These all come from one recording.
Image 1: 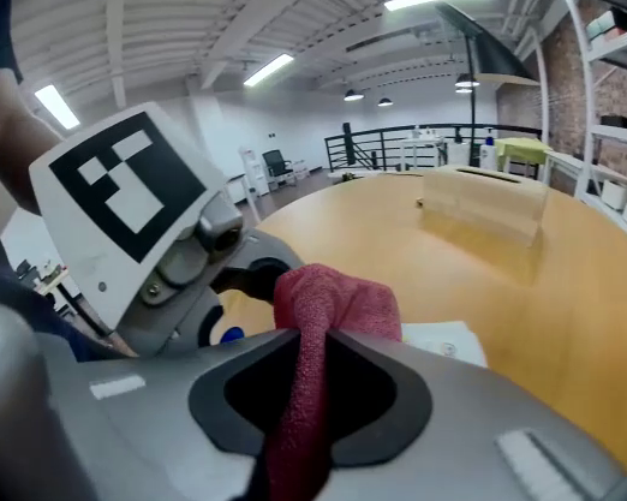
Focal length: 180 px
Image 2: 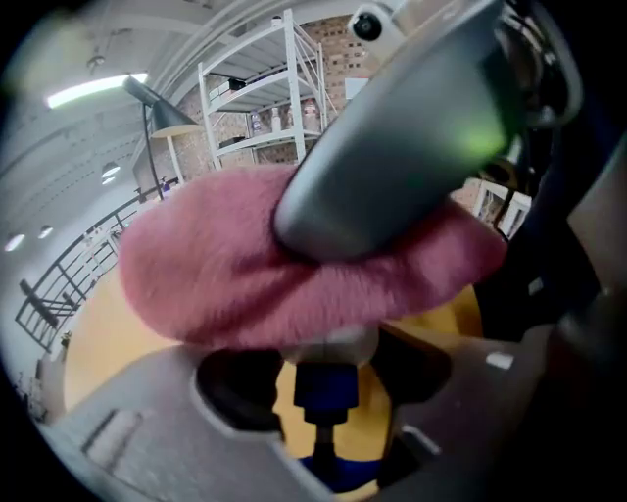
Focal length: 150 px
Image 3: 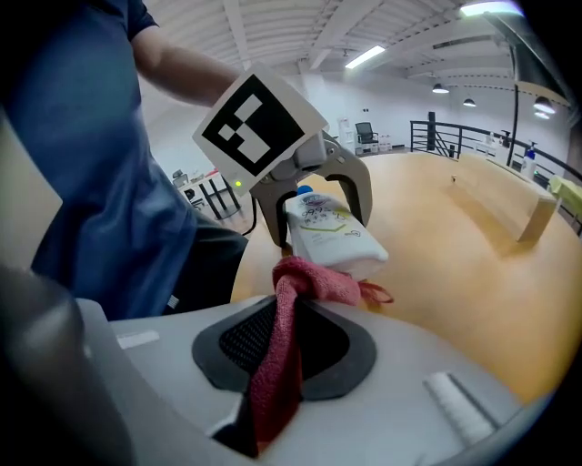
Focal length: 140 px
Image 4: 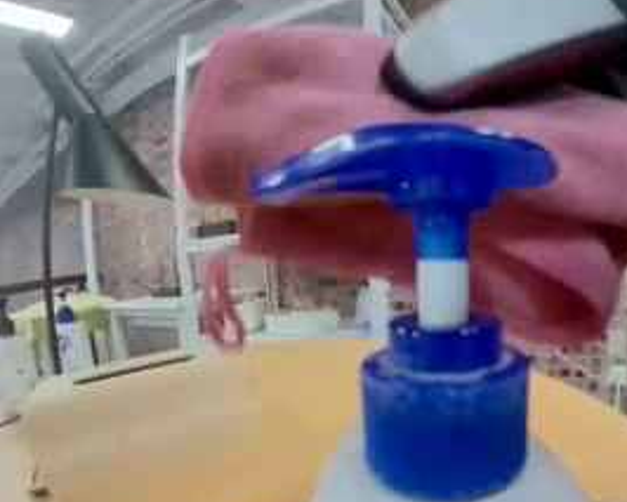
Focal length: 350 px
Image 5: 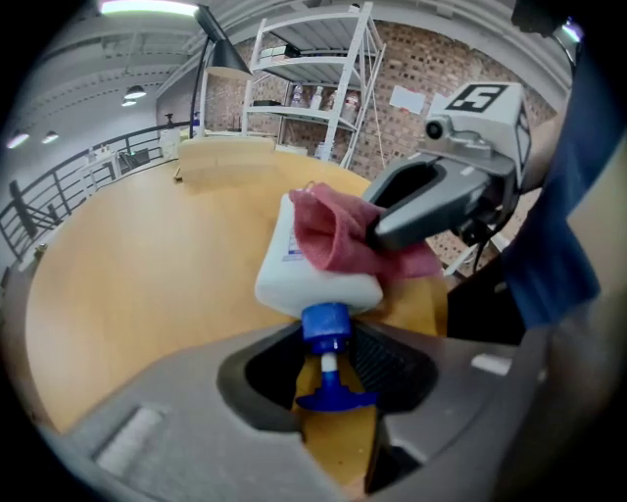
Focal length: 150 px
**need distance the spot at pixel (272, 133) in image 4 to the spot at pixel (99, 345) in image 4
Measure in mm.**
3721 mm

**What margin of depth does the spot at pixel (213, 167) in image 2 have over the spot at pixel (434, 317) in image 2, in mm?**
1727 mm

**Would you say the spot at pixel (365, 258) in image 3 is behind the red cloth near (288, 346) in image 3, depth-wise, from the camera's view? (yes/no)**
yes

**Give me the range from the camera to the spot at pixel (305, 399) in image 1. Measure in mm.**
86 mm

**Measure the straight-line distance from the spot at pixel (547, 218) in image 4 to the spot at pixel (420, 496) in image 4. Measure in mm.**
78 mm

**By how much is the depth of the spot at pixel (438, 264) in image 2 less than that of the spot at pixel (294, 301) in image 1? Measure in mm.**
61 mm

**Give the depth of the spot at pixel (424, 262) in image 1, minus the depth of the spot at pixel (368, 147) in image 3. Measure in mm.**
-3210 mm

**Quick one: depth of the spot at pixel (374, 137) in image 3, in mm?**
3215 mm

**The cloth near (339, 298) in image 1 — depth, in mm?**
116 mm

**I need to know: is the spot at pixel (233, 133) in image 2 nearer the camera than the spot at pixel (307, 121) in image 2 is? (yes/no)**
no

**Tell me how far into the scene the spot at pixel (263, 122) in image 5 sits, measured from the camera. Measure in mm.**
1538 mm

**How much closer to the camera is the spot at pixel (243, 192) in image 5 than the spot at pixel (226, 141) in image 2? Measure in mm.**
775 mm

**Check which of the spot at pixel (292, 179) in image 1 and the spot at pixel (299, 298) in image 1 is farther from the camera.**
the spot at pixel (292, 179) in image 1

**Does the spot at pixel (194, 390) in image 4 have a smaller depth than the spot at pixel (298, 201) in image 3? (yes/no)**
no

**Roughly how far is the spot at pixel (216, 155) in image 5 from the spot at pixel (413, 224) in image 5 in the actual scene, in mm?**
389 mm

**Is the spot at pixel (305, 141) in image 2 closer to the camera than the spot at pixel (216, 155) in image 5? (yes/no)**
no

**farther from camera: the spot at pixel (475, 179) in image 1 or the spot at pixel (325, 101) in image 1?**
the spot at pixel (325, 101) in image 1

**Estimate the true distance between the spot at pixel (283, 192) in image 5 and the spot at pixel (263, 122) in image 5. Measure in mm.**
2144 mm

